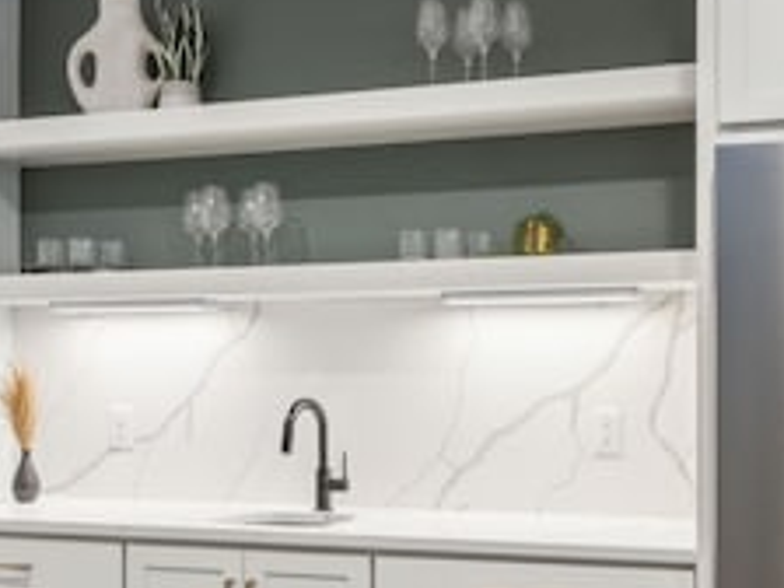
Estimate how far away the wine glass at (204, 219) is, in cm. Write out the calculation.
Opposite edges: (208, 183), (208, 264)
Real size ≈ 22.9 cm
Size in the image = 264 − 183 = 81 px
Focal length ≈ 1320 px
Depth = focal length × real size / size in the image = 1320 × 22.9 / 81 = 373.2 cm
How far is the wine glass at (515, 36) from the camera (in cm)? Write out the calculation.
Opposite edges: (514, 0), (514, 75)
Real size ≈ 20.3 cm
Size in the image = 75 − 0 = 75 px
Depth = focal length × real size / size in the image = 1320 × 20.3 / 75 = 357.3 cm
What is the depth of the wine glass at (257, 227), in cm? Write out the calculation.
Opposite edges: (260, 182), (260, 263)
Real size ≈ 22.7 cm
Size in the image = 263 − 182 = 81 px
Depth = focal length × real size / size in the image = 1320 × 22.7 / 81 = 369.9 cm
